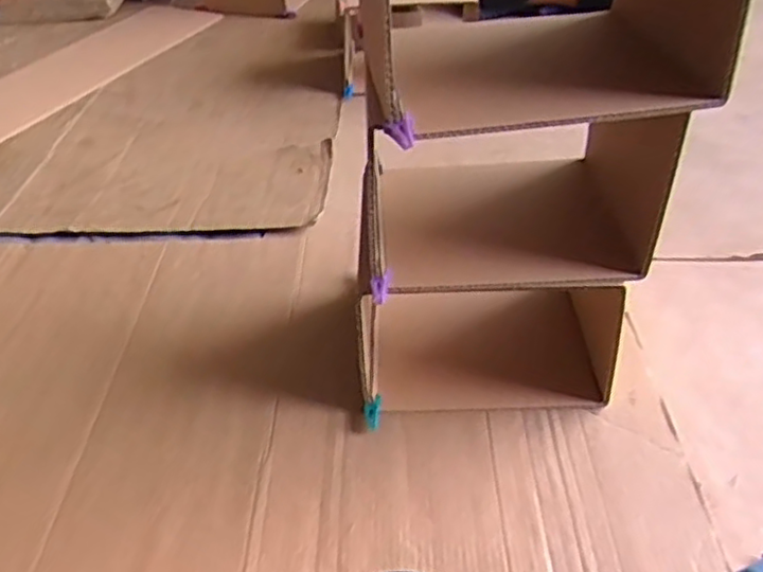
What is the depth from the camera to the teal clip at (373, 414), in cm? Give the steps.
Edge pixels: (376, 394), (373, 430)
True size parallel to the image plane ~ 4.5 cm
Size in pixels = sqrt((376 - 373)**2 + (430 - 394)**2) = 36 px
Focal length ~ 720 px
Depth = focal length * true size / size in pixels = 720 * 4.5 / 36 = 90.0 cm
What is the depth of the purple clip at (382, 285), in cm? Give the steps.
Edge pixels: (386, 270), (380, 305)
True size parallel to the image plane ~ 3.8 cm
Size in pixels = sqrt((386 - 380)**2 + (305 - 270)**2) = 36 px
Depth = focal length * true size / size in pixels = 720 * 3.8 / 36 = 76.0 cm
